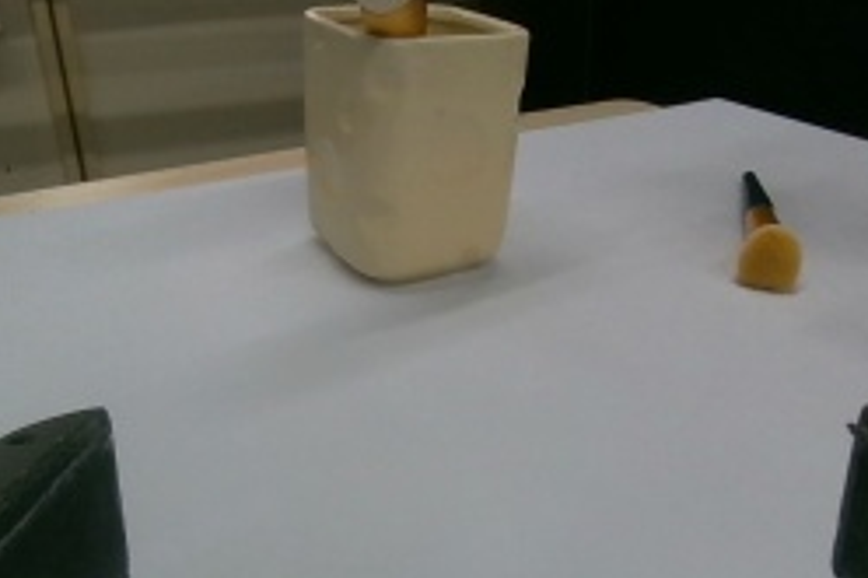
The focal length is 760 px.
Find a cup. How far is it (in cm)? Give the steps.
Pixel: (411, 96)
Edge pixels: (416, 36), (416, 278)
Apparent size = 278 − 36 = 242 px
True size ≈ 10.4 cm
Depth = focal length × true size / apparent size = 760 × 10.4 / 242 = 32.7 cm
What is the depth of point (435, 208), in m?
0.339
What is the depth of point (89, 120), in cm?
141.7
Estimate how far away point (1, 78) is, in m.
1.286
